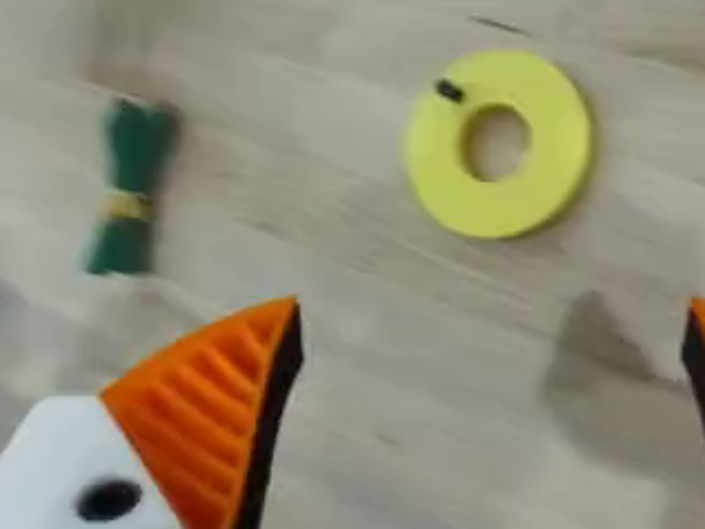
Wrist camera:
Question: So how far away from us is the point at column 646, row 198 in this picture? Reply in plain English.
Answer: 14.0 inches from the camera.

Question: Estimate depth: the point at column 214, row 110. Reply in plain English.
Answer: 18.6 inches, roughly.

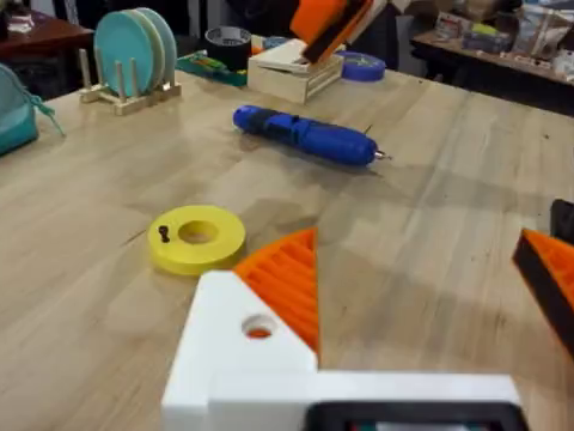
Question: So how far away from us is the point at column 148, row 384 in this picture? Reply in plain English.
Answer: 12.0 inches from the camera.

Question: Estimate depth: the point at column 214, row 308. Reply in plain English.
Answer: 5.4 inches, roughly.

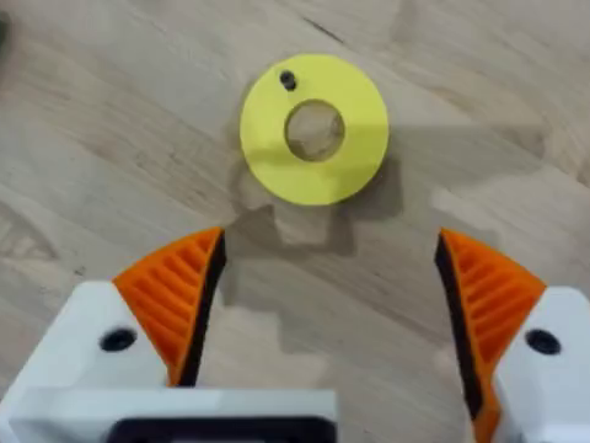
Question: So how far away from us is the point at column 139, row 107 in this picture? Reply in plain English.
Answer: 11.3 inches from the camera.

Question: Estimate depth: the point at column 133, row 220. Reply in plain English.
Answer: 11.7 inches, roughly.

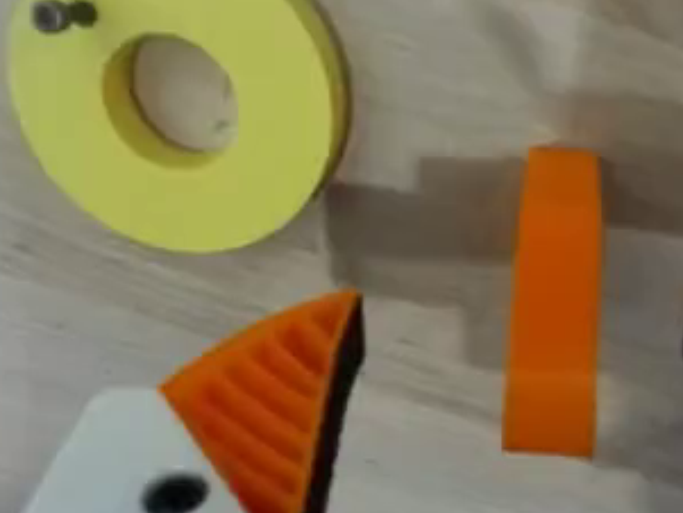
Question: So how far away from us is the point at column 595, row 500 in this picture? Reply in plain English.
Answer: 11.2 inches from the camera.

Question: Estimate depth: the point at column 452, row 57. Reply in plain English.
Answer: 9.1 inches, roughly.

